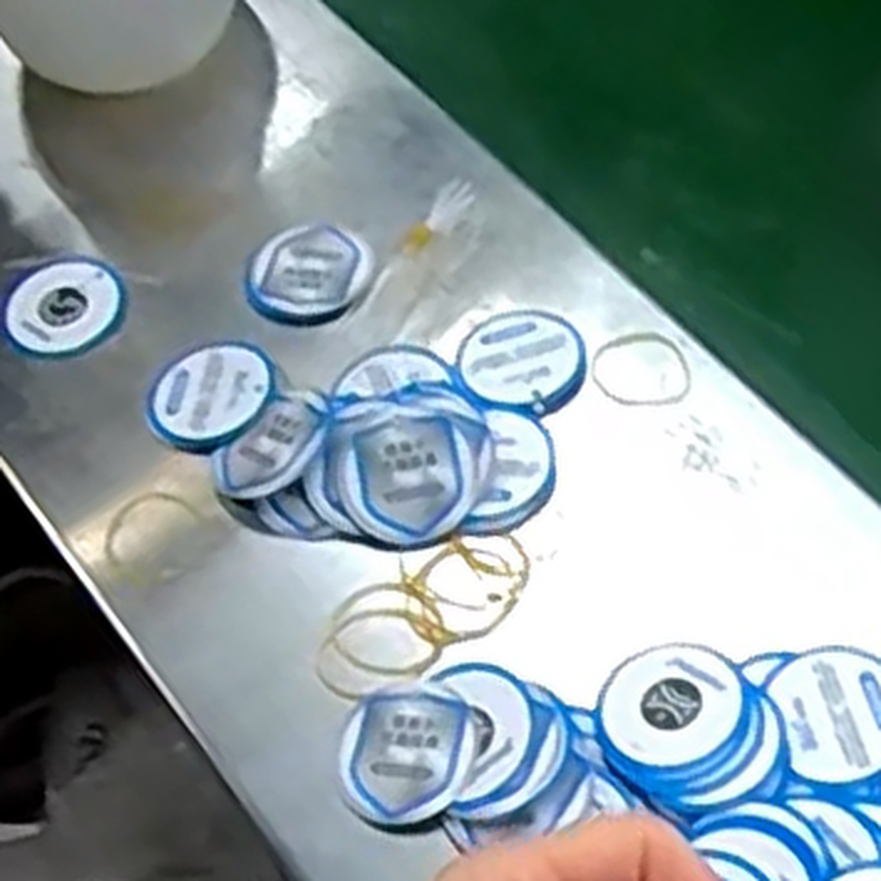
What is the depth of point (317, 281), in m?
0.598
